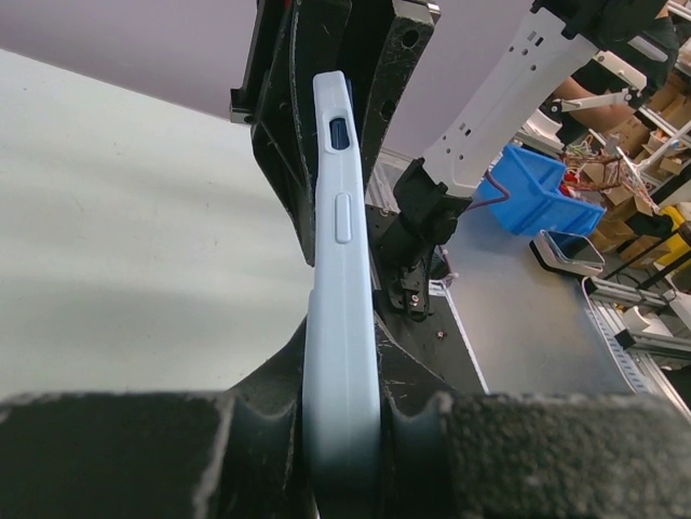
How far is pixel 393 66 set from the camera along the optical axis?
19.9 centimetres

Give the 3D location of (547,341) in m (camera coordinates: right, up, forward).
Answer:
(0.314, -0.124, 0.663)

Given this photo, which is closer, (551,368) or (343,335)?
(343,335)

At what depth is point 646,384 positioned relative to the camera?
2.341 feet

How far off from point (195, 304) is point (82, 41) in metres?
0.477

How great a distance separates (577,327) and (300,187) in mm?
684

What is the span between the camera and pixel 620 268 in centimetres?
324.7

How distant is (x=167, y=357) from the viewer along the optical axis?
0.368 m

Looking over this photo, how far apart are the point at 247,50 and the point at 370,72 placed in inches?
21.89

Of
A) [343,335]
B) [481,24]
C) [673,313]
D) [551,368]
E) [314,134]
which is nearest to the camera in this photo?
[343,335]

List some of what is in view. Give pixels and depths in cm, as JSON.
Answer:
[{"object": "phone case", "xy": [343, 270], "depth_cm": 9.2}]

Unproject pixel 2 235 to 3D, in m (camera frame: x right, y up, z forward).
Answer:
(-0.311, 0.025, 0.374)

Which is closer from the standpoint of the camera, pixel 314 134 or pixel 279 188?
pixel 314 134

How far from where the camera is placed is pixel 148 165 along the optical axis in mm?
518

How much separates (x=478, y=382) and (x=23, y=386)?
456mm

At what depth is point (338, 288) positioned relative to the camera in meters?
0.089

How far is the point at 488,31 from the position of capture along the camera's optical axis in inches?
27.91

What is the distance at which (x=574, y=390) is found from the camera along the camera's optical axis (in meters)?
0.609
